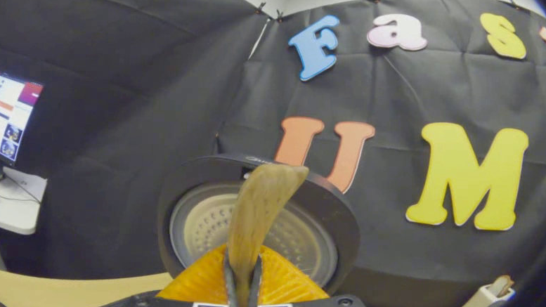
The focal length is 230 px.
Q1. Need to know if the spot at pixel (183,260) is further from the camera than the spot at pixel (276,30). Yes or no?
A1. no

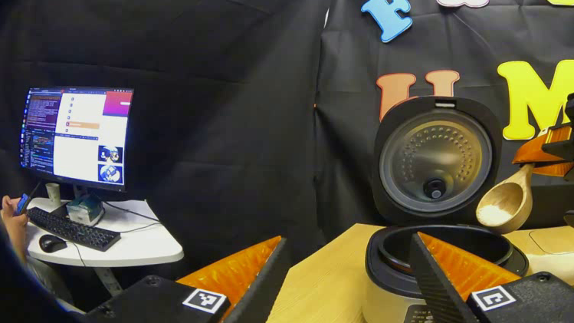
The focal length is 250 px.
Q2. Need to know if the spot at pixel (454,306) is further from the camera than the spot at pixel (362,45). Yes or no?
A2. no

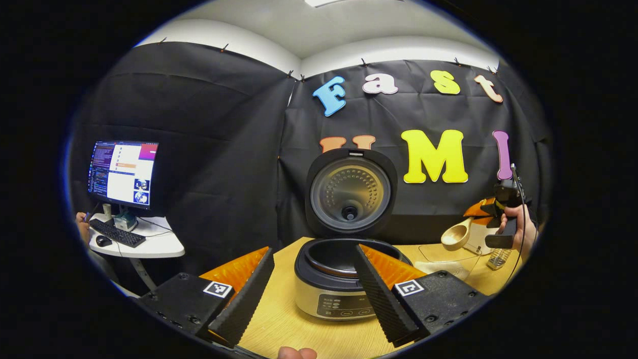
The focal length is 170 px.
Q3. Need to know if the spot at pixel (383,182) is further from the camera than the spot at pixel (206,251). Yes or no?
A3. no

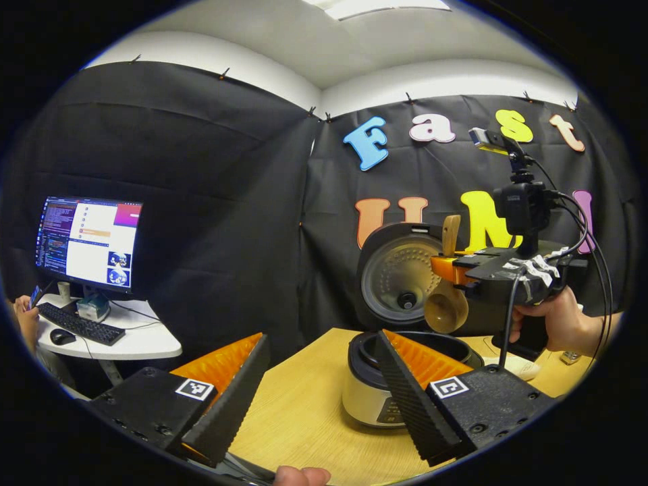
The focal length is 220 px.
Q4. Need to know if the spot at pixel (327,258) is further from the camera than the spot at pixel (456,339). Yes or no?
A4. yes

